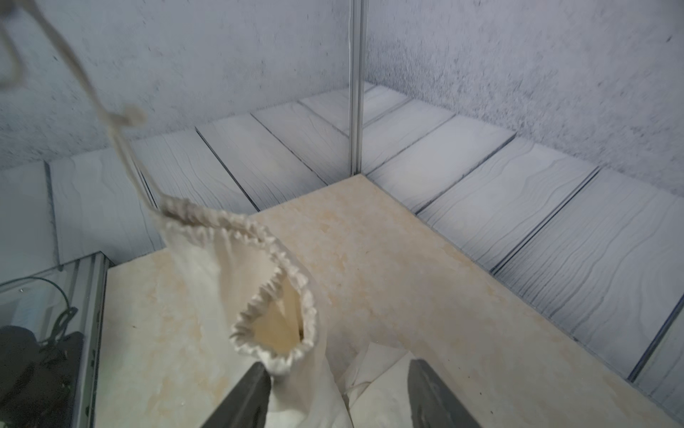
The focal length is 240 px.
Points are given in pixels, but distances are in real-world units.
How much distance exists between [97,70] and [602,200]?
0.817m

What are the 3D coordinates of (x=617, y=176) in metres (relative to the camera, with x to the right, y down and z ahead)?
(0.372, -0.066, 0.319)

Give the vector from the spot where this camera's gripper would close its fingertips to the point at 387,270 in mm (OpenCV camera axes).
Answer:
(99, 30, 398)

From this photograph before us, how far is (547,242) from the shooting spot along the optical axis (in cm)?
39.7

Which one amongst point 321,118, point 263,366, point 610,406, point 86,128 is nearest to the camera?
point 263,366

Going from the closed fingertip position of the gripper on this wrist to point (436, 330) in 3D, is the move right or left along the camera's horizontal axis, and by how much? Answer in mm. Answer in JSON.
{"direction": "right", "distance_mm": 166}

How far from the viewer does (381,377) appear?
10.78 inches

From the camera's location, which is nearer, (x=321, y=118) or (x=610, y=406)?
(x=610, y=406)

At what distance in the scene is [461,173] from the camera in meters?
0.489

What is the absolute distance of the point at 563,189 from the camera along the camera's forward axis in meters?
0.365

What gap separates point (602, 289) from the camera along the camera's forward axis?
35.3 centimetres

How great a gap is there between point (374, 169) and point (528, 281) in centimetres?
44.3

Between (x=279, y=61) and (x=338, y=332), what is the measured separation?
550 millimetres

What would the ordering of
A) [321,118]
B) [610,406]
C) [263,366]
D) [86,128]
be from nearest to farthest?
[263,366] < [610,406] < [86,128] < [321,118]

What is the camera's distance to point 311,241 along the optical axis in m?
0.552

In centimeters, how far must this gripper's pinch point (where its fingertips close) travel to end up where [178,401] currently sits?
39.1

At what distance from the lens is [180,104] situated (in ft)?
1.623

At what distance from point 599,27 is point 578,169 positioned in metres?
0.161

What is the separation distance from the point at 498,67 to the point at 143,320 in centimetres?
73.2

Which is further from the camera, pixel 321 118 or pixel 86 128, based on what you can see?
pixel 321 118

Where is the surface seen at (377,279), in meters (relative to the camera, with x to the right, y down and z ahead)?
(0.078, 0.096, 0.480)

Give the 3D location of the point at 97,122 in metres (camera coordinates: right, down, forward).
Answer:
(-0.453, -0.187, 0.450)

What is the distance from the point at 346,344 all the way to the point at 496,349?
241 millimetres

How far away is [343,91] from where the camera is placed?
2.113 ft

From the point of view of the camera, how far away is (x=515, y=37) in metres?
0.360

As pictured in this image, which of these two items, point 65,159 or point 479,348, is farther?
point 65,159

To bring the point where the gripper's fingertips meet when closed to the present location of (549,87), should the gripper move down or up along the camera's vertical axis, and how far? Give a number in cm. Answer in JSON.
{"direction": "up", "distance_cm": 24.0}
